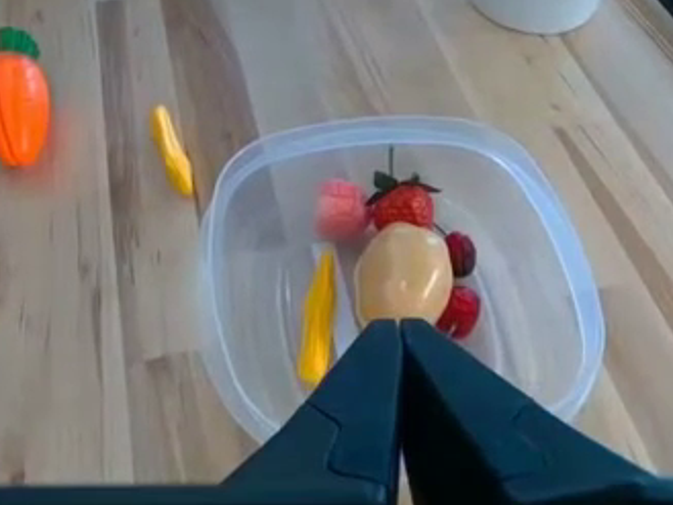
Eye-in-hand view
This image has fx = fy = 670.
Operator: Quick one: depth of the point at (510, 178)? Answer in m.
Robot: 0.40m from the camera.
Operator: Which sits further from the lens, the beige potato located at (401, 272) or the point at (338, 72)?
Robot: The point at (338, 72) is the farther one.
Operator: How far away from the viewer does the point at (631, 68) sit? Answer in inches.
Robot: That's 19in.
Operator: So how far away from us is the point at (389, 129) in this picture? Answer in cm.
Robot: I'd say 39cm.
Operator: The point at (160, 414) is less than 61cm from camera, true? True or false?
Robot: true
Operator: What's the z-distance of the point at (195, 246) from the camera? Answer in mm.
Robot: Maybe 353mm.
